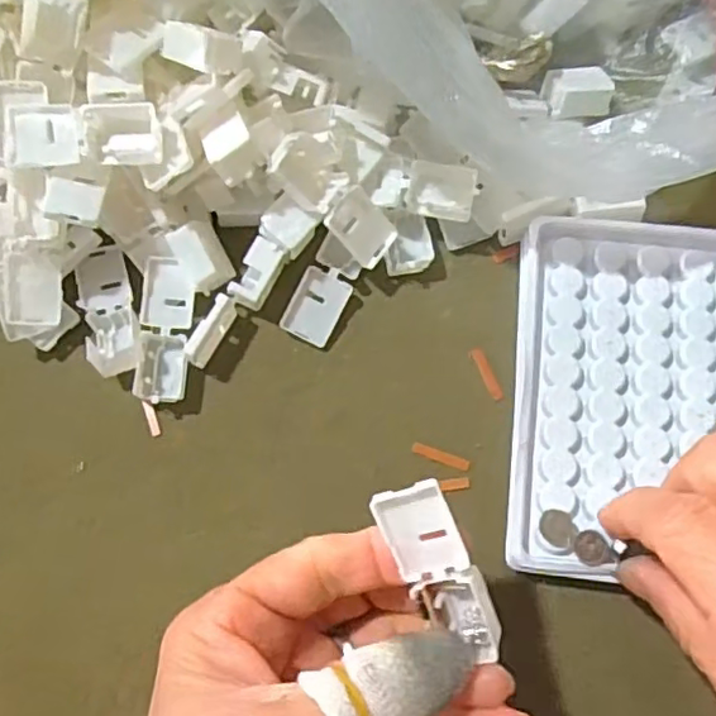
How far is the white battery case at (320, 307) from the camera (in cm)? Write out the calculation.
Opposite edges: (334, 271), (299, 339)
Physical span ≈ 3.0 cm
Span in the image = √((334 - 299)² + (339 - 271)²) = 76 px
Focal length ≈ 710 px
Distance from the camera = focal length × physical span / span in the image = 710 × 3.0 / 76 = 28.0 cm
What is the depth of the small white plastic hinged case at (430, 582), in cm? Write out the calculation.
Opposite edges: (399, 490), (483, 664)
Physical span ≈ 5.4 cm
Span in the image = √((483 - 399)² + (664 - 490)²) = 193 px
Distance from the camera = focal length × physical span / span in the image = 710 × 5.4 / 193 = 19.9 cm
